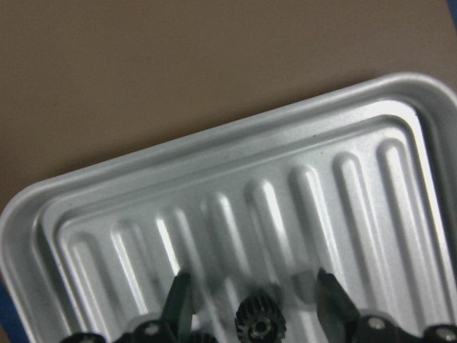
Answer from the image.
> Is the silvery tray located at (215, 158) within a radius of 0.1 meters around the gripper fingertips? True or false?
true
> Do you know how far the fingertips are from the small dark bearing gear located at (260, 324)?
About 1.7 centimeters straight-line.
